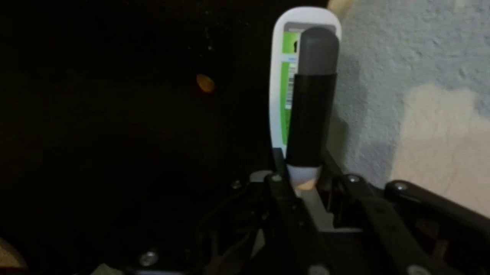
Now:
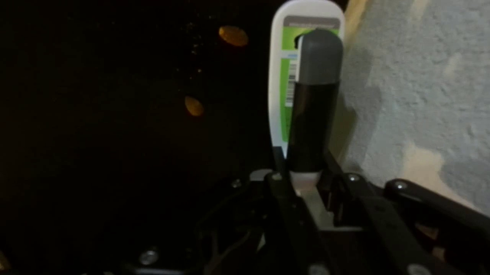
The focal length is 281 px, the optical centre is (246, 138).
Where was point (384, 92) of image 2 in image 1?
[379, 52]
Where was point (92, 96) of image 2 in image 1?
[107, 78]
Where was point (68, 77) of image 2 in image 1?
[83, 60]
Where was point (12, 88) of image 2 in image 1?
[26, 75]
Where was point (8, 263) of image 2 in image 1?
[25, 263]
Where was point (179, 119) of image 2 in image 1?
[190, 97]
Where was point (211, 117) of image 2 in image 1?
[219, 93]
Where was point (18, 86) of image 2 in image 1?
[33, 73]
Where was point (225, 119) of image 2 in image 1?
[232, 94]
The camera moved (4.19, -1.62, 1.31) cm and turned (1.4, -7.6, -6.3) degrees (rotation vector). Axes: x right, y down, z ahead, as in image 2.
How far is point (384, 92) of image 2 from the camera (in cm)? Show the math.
In image 1: (379, 52)
Lens distortion: small
With the camera's turn undone = (379, 52) rotated by (-1.4, 7.6, 6.3) degrees = (436, 71)
Shift in x = 436 − 384 = 52 px
Pixels from centre = 436 − 246 = 190 px
Depth = (focal length × move right − pixels from centre × move ahead) ÷ shift = (281 × 4.19 − 190 × 1.31) ÷ 52 = (1177.39 − 248.9) ÷ 52 = 928.49 ÷ 52 = 17.9 cm
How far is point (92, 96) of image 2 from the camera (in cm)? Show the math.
In image 1: (107, 78)
Lens distortion: small
With the camera's turn undone = (107, 78) rotated by (-1.4, 7.6, 6.3) degrees = (158, 76)
Shift in x = 158 − 92 = 66 px
Pixels from centre = 158 − 246 = -88 px
Depth = (focal length × move right − pixels from centre × move ahead) ÷ shift = (281 × 4.19 − (-88) × 1.31) ÷ 66 = (1177.39 − (-115.28)) ÷ 66 = 1292.67 ÷ 66 = 19.6 cm
